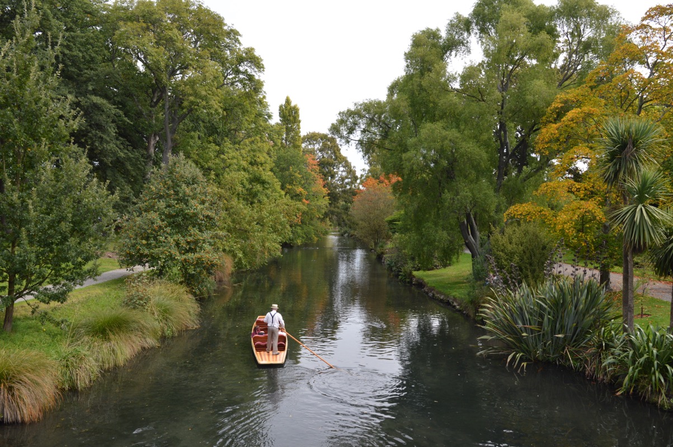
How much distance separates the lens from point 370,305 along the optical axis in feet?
82.0

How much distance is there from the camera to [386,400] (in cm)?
1207

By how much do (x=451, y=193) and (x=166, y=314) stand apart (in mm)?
14866

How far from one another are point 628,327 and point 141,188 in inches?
1246

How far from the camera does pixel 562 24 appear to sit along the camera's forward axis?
2408cm

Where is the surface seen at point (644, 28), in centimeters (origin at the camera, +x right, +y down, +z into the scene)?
(1089, -691, 1609)

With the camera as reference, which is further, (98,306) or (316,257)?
(316,257)

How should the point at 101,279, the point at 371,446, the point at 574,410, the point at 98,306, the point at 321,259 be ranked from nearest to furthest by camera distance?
the point at 371,446, the point at 574,410, the point at 98,306, the point at 101,279, the point at 321,259

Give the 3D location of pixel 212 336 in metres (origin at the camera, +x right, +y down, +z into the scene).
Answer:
(-4.97, 4.54, 18.27)

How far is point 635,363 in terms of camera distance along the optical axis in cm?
1130

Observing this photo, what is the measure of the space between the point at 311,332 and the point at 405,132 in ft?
40.9

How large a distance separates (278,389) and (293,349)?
157 inches

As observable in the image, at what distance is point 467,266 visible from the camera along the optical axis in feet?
107

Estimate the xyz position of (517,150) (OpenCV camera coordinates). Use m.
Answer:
(10.18, -4.12, 25.55)

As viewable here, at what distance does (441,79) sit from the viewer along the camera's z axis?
24.6 m

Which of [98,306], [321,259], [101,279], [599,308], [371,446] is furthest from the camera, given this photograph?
[321,259]

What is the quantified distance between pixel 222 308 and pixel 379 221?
30945 mm

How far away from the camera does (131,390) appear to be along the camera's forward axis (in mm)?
12430

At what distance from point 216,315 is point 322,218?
54.2 m

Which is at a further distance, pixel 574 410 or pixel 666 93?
pixel 666 93

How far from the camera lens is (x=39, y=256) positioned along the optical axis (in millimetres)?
12227

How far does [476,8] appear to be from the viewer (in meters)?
25.5

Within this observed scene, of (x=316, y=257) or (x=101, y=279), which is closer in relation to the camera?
(x=101, y=279)
